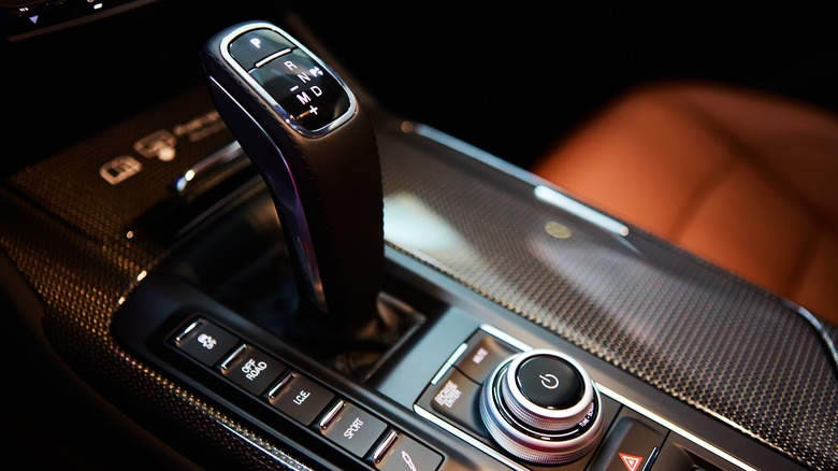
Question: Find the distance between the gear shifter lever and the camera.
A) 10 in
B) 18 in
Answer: B)

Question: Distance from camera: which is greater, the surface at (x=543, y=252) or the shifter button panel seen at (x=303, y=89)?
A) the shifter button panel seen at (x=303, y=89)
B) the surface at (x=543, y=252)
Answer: B)

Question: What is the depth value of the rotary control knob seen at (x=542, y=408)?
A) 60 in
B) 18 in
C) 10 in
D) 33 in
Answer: B)

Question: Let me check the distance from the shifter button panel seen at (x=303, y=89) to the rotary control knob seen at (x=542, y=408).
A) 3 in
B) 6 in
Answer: B)

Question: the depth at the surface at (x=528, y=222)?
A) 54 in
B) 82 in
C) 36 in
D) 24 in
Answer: D)

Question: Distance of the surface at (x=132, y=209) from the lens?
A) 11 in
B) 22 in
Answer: B)

